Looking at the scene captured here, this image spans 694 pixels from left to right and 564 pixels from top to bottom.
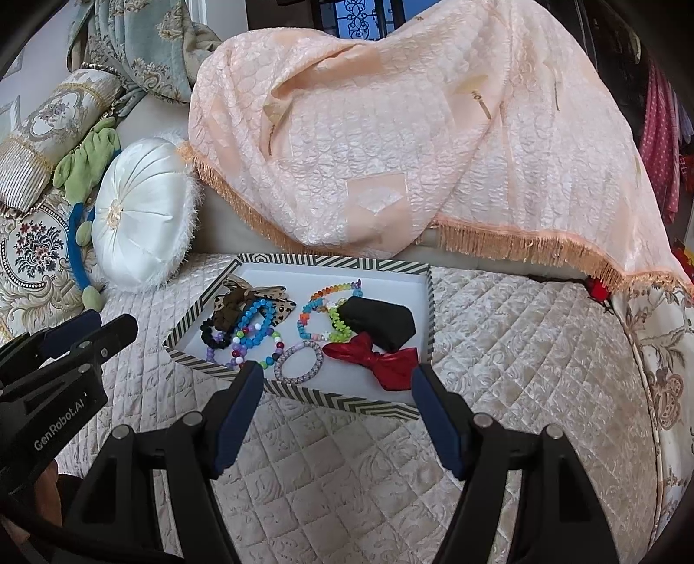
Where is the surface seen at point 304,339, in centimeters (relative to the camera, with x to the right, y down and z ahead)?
(-3.9, 5.4, 33.3)

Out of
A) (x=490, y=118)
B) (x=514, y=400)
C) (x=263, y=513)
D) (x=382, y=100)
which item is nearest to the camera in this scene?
(x=263, y=513)

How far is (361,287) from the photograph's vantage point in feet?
1.32

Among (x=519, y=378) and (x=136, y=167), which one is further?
(x=136, y=167)

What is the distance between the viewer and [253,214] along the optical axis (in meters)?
0.49

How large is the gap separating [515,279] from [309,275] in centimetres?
36.1

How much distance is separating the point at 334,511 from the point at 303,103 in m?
0.60

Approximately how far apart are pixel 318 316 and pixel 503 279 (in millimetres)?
315

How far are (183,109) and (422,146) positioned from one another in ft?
1.79

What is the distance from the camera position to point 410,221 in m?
0.37

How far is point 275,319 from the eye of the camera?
36.6 centimetres

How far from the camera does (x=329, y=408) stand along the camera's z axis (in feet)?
0.85

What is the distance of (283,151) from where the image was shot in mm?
425

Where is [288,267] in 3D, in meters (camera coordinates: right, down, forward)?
(-0.080, -0.049, 0.449)

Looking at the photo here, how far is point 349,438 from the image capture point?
0.757 ft

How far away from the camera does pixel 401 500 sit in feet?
0.57

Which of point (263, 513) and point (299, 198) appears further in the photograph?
point (299, 198)

